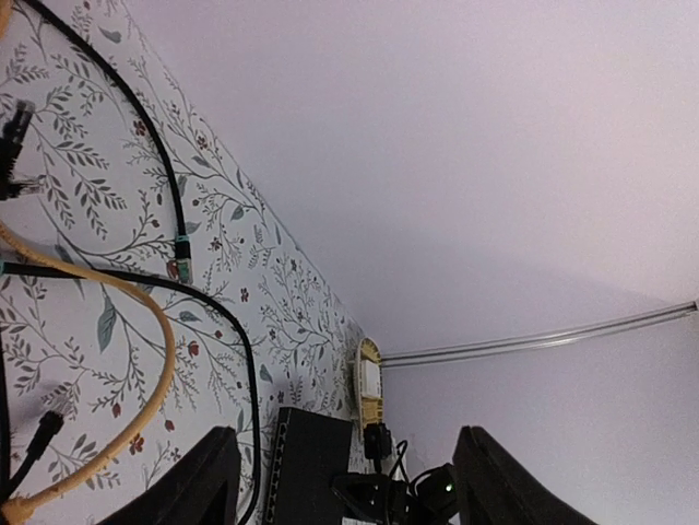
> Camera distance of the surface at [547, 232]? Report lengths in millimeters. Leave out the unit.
521
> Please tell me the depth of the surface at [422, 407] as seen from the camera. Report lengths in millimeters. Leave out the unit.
901
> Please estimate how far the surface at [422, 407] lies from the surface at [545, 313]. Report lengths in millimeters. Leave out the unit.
392
